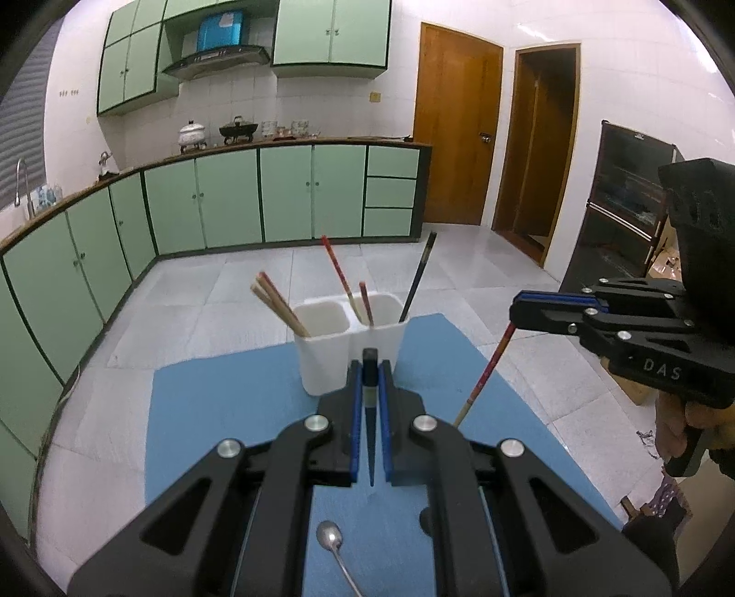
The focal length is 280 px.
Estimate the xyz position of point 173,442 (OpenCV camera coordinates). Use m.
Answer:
(-0.273, 0.195, 0.284)

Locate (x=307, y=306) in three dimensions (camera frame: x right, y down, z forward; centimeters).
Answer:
(-8.3, 0.6, 36.7)

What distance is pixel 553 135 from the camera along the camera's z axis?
2084 millimetres

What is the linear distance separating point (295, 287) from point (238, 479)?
1561 mm

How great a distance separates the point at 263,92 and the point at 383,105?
3.328 ft

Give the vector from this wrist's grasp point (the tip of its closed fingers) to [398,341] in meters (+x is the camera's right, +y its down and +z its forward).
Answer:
(0.038, 0.019, 0.245)

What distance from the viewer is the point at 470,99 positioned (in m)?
2.02

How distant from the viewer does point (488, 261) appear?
2.04 metres

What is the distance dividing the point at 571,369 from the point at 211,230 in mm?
2424

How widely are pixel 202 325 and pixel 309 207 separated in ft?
3.59

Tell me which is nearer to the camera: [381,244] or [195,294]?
[195,294]

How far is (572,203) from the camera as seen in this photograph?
5.329 feet

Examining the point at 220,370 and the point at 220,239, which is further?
the point at 220,239

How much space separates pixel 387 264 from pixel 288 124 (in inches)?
56.75

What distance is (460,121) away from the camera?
2.15m

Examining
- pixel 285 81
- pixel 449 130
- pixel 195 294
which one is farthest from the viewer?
pixel 449 130

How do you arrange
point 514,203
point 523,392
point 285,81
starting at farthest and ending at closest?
point 514,203, point 285,81, point 523,392

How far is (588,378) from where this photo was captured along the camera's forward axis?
41.58 inches

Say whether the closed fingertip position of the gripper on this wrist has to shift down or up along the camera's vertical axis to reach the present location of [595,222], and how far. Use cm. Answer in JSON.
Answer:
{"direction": "up", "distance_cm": 46.1}

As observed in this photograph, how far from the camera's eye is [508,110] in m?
2.01

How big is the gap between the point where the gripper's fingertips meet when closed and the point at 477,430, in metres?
0.30

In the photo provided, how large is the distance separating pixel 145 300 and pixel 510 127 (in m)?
3.28

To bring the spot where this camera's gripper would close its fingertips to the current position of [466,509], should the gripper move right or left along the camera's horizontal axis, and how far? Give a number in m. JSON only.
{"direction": "right", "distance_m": 0.021}

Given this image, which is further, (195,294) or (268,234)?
(268,234)

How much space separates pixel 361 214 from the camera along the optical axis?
197.9 cm

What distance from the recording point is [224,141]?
66.25 inches

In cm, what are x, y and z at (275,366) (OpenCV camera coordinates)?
(-15.2, 10.5, 42.7)
